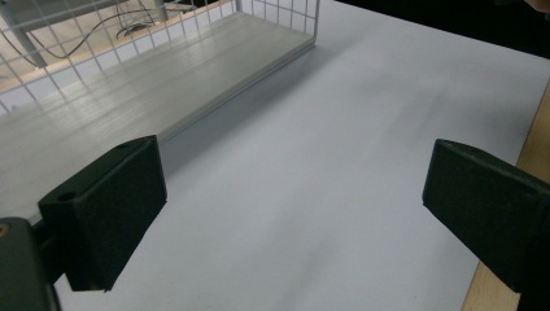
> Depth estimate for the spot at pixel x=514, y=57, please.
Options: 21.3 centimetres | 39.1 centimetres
39.1 centimetres
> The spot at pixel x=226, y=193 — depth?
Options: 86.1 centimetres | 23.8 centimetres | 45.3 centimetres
23.8 centimetres
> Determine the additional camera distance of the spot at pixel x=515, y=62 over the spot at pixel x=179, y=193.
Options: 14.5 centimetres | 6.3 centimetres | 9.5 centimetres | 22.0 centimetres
14.5 centimetres
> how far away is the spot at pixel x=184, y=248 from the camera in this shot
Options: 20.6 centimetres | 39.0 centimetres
20.6 centimetres
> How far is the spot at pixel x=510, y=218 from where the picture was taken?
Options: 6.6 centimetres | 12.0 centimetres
6.6 centimetres
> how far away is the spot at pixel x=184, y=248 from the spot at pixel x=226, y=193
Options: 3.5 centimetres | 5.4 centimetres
5.4 centimetres
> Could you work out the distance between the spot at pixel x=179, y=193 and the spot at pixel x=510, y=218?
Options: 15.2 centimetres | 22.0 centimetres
22.0 centimetres
